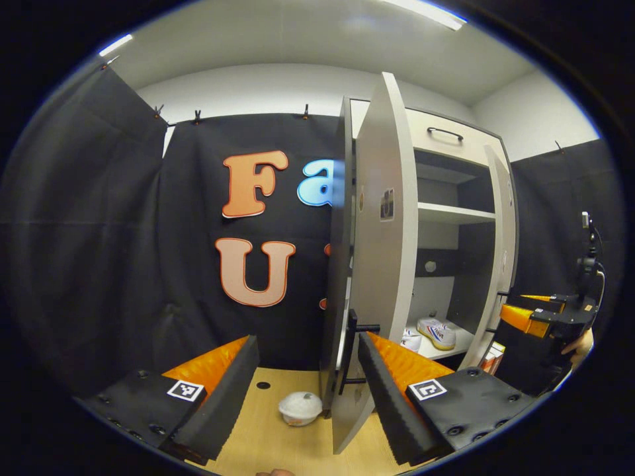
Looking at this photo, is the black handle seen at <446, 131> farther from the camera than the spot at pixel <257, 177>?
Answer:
No.
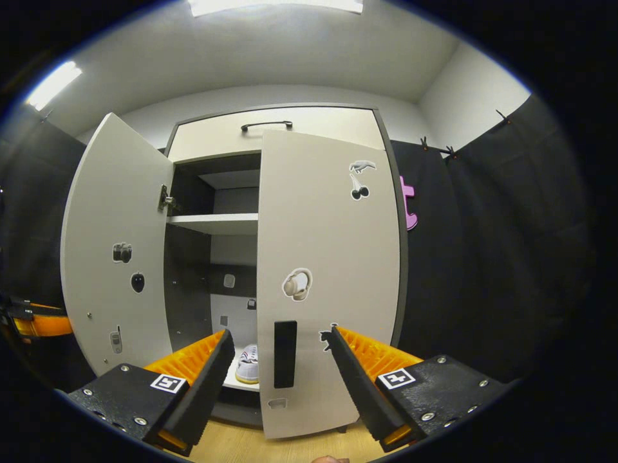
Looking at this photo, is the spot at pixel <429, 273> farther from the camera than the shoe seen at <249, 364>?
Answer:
Yes.
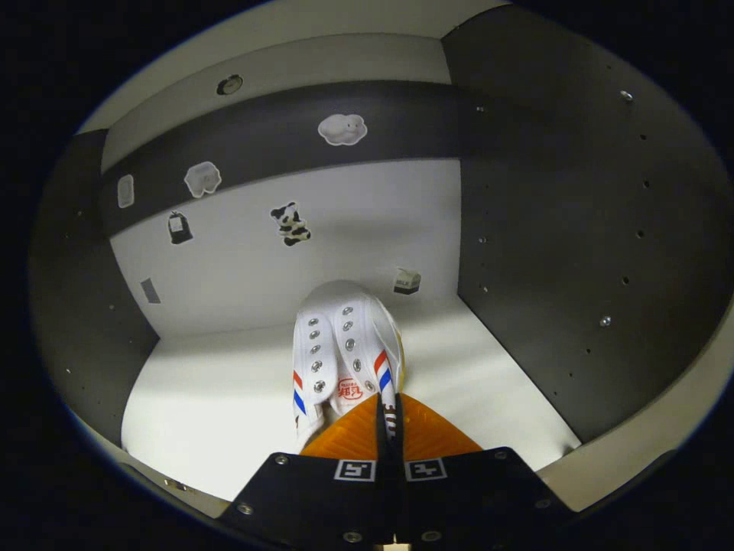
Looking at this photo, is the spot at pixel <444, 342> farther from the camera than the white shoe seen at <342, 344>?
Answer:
Yes.
